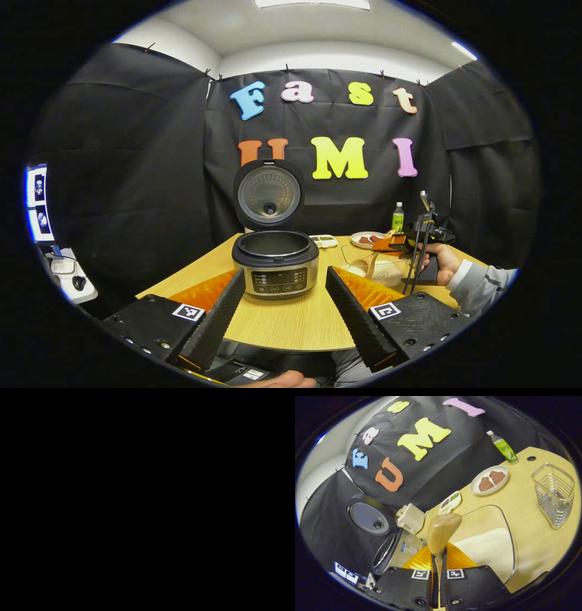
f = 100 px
- Give me the depth of the green bottle near (503, 446). A rough figure will do.
- about 28 cm
- Give me the depth of the point at (428, 478). A rough figure will do.
- about 69 cm
- Give me the depth of the meat plate near (489, 479). A rough figure will do.
- about 43 cm
- Give me the depth of the point at (399, 472). A rough figure will do.
- about 69 cm
- Give me the depth of the point at (468, 531). A rough figure will do.
- about 32 cm
- Give me the depth of the point at (423, 450). A rough figure will do.
- about 57 cm
- Is it the case that the point at (464, 484) is closer to the camera than the point at (474, 466)? Reply YES or NO.
- NO
- depth from camera for the point at (456, 488)
A rough figure will do.
- about 68 cm
